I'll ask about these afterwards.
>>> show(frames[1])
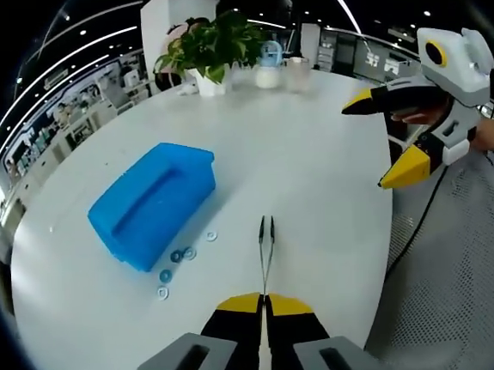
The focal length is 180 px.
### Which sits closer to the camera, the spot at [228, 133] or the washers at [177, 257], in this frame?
The washers at [177, 257].

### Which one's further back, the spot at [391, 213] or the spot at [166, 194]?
The spot at [166, 194].

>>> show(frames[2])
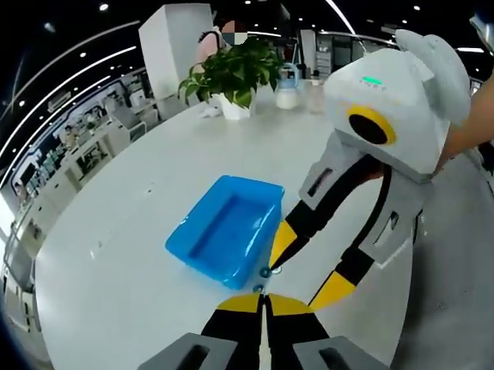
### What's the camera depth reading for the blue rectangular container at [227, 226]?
Around 12.4 inches.

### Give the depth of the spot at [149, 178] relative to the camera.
Around 20.1 inches.

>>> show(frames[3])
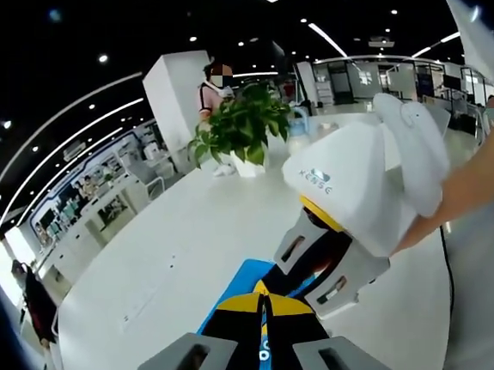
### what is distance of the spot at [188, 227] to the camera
Around 22.2 inches.

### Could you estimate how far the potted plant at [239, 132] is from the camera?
Around 22.9 inches.

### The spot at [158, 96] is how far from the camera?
Around 106.8 inches.

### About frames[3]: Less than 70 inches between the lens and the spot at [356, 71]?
No.

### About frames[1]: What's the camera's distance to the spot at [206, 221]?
Around 9.1 inches.

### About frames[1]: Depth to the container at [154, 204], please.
Around 10.1 inches.

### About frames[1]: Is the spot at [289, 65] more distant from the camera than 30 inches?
No.

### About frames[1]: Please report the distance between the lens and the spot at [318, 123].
Around 16.4 inches.

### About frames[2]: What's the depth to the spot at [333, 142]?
Around 5.2 inches.

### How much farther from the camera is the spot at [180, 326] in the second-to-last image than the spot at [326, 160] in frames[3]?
4.8 inches.

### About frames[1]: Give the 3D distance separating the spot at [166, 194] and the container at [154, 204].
Around 1.0 inches.

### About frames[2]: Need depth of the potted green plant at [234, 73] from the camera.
Around 19.8 inches.

